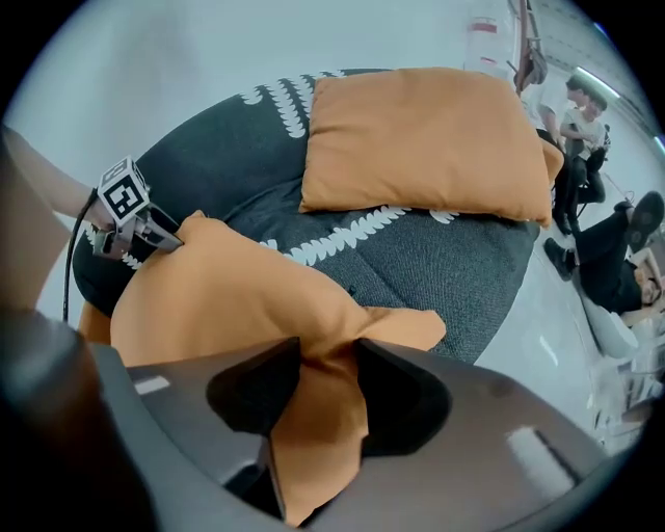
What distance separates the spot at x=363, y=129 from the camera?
22.2 cm
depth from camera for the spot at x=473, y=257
20.1 cm
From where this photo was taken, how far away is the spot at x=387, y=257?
23.4 cm
